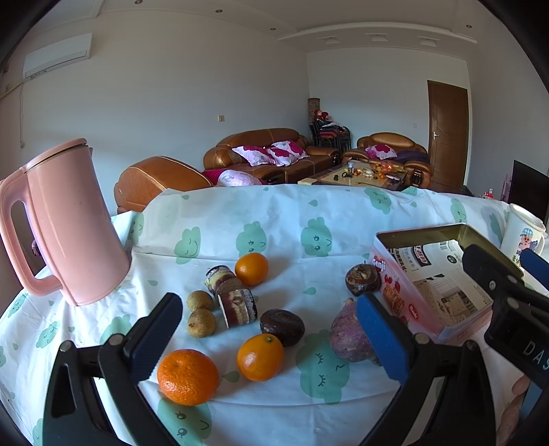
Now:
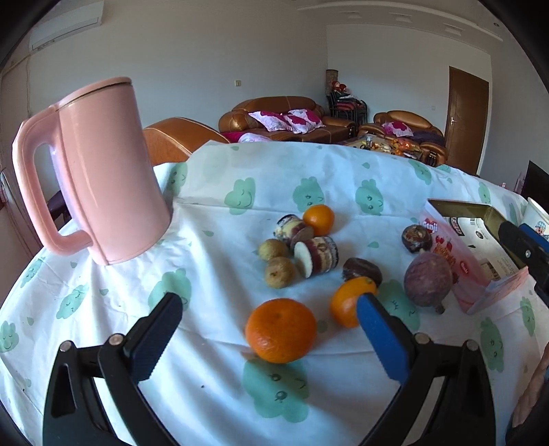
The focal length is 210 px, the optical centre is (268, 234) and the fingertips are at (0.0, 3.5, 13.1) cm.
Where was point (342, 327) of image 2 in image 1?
[249, 380]
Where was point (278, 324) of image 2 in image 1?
[177, 371]
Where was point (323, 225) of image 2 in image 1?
[252, 275]
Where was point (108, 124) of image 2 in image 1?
[66, 186]
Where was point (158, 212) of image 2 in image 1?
[116, 261]
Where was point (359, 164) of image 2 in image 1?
[306, 202]
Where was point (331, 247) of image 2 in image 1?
[247, 300]
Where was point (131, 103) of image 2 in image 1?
[86, 164]
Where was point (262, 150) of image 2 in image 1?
[210, 198]
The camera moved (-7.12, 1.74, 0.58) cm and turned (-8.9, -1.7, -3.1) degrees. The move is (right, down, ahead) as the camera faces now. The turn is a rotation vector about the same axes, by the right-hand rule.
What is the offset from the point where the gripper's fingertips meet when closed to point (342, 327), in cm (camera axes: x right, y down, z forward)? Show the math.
Same point in image 1: (249, 380)
Lens distortion: too large to triangulate
Depth ≈ 14.8 cm
Right of the camera ≈ 5.9 cm
Down from the camera ≈ 7.3 cm
From the fingertips = (right, down, depth) − fingertips = (5.9, 7.3, 14.8) − (0.0, 3.5, 13.1) = (5.9, 3.8, 1.7) cm
Is that point where the fingertips would close? no
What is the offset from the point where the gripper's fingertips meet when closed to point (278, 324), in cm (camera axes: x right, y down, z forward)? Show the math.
Same point in image 1: (177, 371)
Lens distortion: too large to triangulate
Depth ≈ 12.0 cm
Right of the camera ≈ 0.6 cm
Down from the camera ≈ 5.5 cm
From the fingertips = (right, down, depth) − fingertips = (0.6, 5.5, 12.0) − (0.0, 3.5, 13.1) = (0.6, 2.0, -1.1) cm
Is that point where the fingertips would close? maybe
